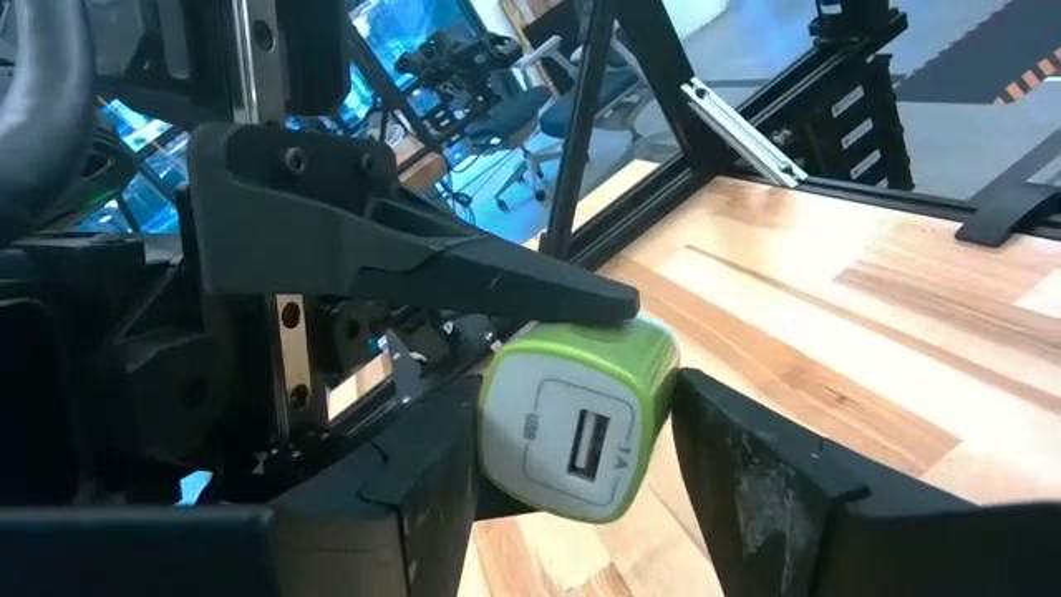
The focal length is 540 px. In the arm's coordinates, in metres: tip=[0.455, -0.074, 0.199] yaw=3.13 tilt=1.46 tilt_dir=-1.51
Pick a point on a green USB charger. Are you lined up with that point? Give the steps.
Green USB charger: at (579, 420)
Where the gripper would land if lowered straight down: (583, 397)
Error right in the picture ≈ 0.004 m
Error up in the picture ≈ -0.020 m
Picture right, in the arm's axes = (cos(yaw), sin(yaw)) = (cos(3.13), sin(3.13)) = (-1.000, 0.012)
Picture up, in the arm's axes = (-sin(yaw), cos(yaw)) = (-0.012, -1.000)
Move = error right · picture right + error up · picture up = 0.004 · (-1.000, 0.012) + (-0.020) · (-0.012, -1.000) = (-0.004, 0.020) m
New position = tip + move = (0.455, -0.074) + (-0.004, 0.020) = (0.451, -0.054) m
Length of the move = √((-0.004)² + 0.020²) = 0.02040 m
Lined up (within 0.02 m)? 0.02040 ≥ 0.02, so no
